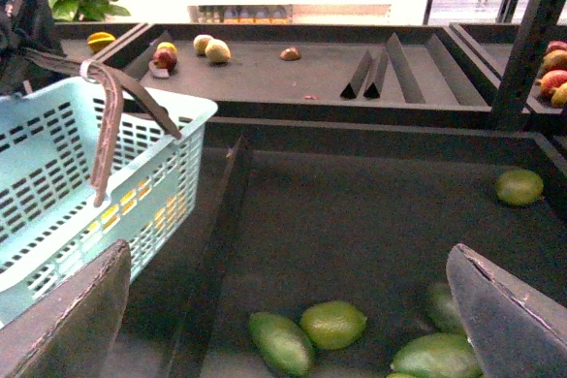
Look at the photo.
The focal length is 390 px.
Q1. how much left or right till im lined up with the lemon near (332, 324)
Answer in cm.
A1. 8.5 cm to the right

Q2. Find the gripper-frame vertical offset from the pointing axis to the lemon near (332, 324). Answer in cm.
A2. 33.6 cm down

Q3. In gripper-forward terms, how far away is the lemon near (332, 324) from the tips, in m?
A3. 0.242 m

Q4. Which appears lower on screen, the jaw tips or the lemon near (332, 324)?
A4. the lemon near (332, 324)

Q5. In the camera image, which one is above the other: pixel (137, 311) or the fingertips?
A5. the fingertips

